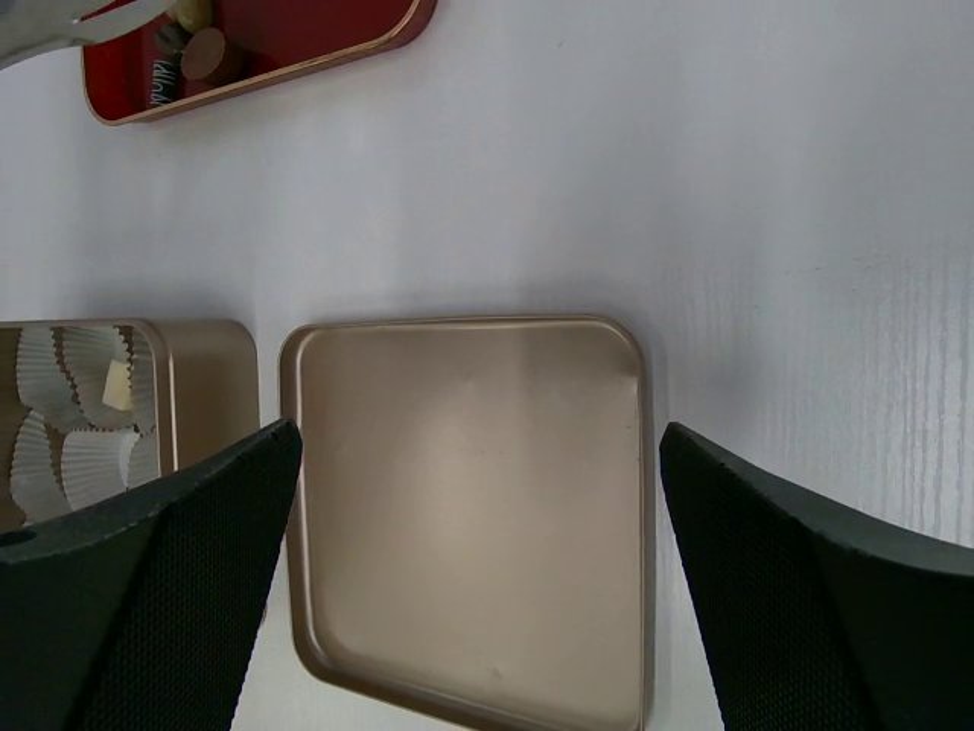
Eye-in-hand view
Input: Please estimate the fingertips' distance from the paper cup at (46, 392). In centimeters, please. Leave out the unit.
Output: 35.7
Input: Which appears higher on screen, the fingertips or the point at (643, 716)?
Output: the fingertips
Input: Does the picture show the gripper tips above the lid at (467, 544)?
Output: yes
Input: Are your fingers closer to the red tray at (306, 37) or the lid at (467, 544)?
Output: lid
